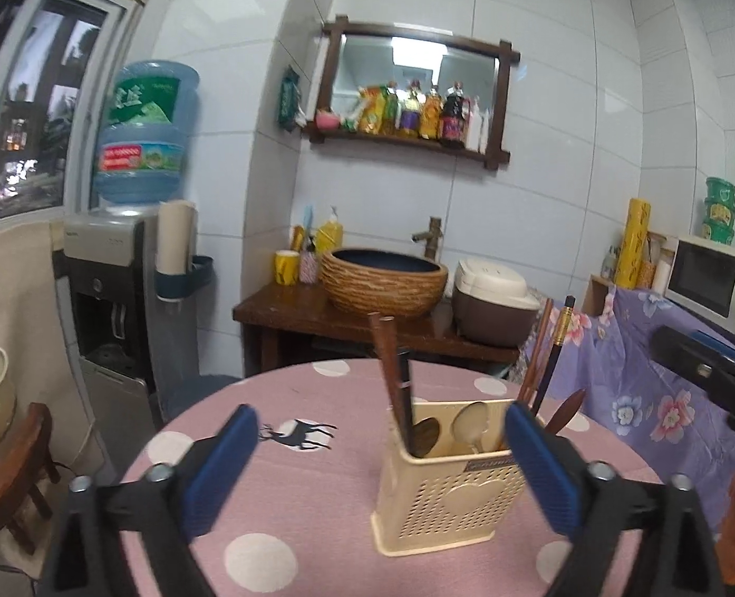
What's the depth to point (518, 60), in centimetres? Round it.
93 centimeters
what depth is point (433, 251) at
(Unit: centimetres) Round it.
114 centimeters
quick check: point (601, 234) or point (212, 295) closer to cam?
point (212, 295)
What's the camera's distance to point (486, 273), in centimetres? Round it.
78 centimeters
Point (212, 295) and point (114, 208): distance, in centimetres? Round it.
41 centimeters
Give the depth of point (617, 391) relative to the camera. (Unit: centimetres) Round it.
80 centimeters
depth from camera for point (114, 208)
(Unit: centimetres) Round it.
63 centimeters
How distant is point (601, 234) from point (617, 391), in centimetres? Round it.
70 centimeters
